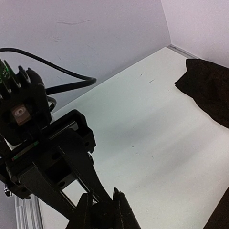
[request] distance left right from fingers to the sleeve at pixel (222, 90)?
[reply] Right 12.3 in.
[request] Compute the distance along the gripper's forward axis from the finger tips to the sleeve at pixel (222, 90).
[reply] Around 11.2 in.
